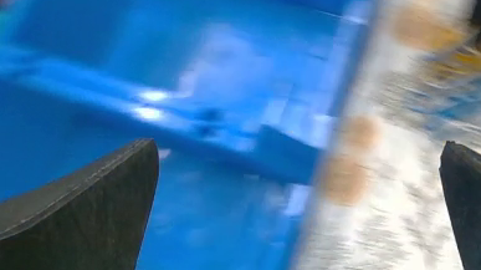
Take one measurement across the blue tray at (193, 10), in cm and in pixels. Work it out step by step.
Real size ~ 23.9 cm
Edges: (14, 5), (338, 113)
Size in the image = sqrt((338 - 14)**2 + (113 - 5)**2) = 342 px
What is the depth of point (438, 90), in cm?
40.3
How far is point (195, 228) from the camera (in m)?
0.389
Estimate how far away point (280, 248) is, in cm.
32.6
